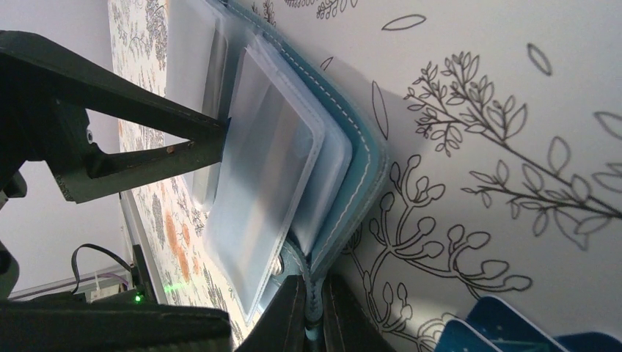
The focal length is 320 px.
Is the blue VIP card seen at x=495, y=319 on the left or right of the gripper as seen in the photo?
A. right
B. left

A.

